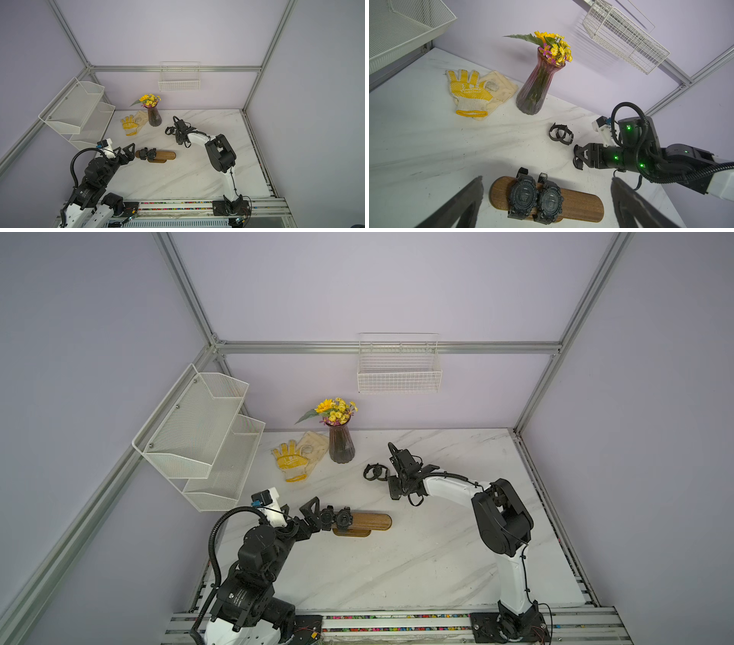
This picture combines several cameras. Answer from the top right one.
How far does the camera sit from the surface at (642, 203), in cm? 7.0 centimeters
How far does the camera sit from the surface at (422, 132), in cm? 29.6 centimeters
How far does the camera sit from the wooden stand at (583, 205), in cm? 28.2 centimeters
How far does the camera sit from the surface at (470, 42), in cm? 50.8 centimeters
